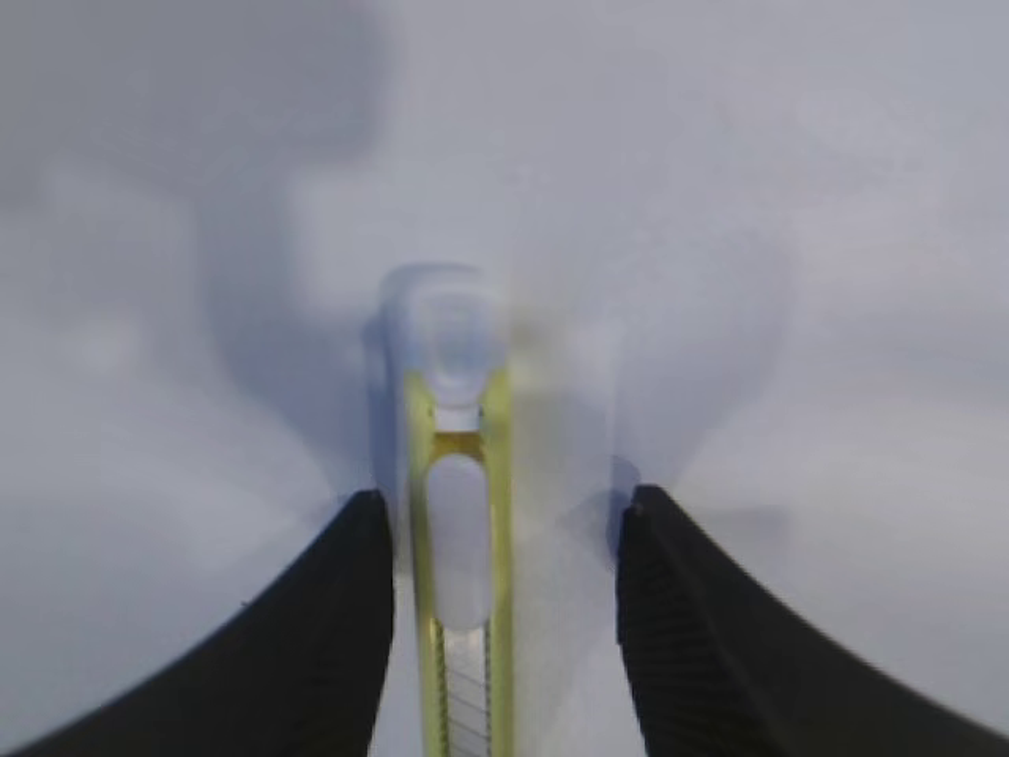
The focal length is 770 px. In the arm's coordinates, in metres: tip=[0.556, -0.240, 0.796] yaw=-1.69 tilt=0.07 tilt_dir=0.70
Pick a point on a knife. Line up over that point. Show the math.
Knife: at (454, 598)
Where the gripper would land: (500, 510)
Gap right in the picture ≈ -0.006 m
Gap up in the picture ≈ -0.009 m
Picture right, in the arm's axes = (cos(yaw), sin(yaw)) = (cos(-1.69), sin(-1.69)) = (-0.119, -0.993)
Picture up, in the arm's axes = (-sin(yaw), cos(yaw)) = (0.993, -0.119)
Move = gap right * picture right + gap up * picture up = -0.006 * (-0.119, -0.993) + (-0.009) * (0.993, -0.119) = (-0.008, 0.007) m
New position = tip + move = (0.556, -0.240) + (-0.008, 0.007) = (0.548, -0.233) m
Distance to move = sqrt((-0.008)^2 + 0.007^2) = 0.011 m
Lined up already (within 0.02 m)? 0.011 < 0.02, so yes
